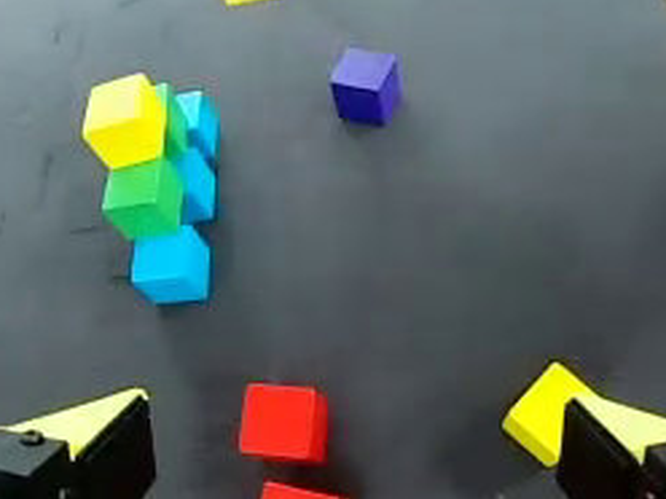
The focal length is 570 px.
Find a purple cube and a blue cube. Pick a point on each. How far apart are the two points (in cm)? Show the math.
Purple cube: pixel (366, 76), depth ≈ 31.3 cm
Blue cube: pixel (170, 264), depth ≈ 26.6 cm
Gap across the image ≈ 14.0 cm
Depth gap = 31.3 - 26.6 = 4.7 cm
Straight-line distance = √(gap across the image² + depth gap²) = √(14.0² + 4.7²) = 14.8 cm
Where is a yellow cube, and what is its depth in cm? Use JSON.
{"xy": [127, 114], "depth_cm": 24.2}
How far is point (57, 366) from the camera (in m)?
0.274
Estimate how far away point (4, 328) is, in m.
0.291
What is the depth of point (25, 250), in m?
0.321
